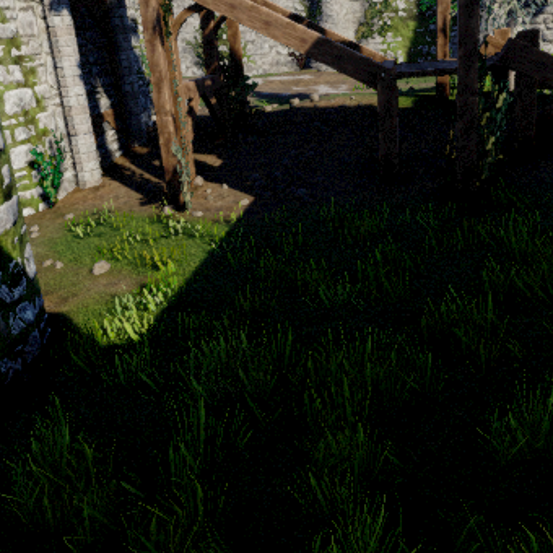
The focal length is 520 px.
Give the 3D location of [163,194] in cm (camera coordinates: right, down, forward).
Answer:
(-284, -209, 1254)

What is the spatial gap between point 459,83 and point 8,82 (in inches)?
376

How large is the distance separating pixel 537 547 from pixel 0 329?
5.32 metres

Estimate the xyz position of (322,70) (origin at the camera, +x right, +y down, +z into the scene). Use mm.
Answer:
(3127, -14370, 34453)

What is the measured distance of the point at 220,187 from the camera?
12532 millimetres

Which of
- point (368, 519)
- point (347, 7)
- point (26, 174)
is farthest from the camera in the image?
point (347, 7)

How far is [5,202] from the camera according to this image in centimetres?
576

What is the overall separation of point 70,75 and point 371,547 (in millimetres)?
12204

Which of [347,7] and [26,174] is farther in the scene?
[347,7]

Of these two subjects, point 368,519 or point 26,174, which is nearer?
point 368,519

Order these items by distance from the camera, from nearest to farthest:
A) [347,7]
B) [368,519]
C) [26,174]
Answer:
[368,519]
[26,174]
[347,7]

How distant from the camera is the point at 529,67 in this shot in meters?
10.1

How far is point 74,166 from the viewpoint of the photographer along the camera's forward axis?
1334cm

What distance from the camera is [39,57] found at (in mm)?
11646

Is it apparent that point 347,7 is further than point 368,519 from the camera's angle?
Yes

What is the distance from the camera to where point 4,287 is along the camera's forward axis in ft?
19.2

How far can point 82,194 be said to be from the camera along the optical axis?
13050mm

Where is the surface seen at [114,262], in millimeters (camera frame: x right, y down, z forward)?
(-2863, -295, 9011)

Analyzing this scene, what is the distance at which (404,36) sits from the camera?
3371 centimetres

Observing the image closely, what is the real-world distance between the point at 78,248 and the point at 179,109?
3671 mm

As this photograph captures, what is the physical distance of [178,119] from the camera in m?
12.0

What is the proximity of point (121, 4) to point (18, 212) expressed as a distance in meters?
10.7

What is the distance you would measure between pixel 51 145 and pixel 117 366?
843cm
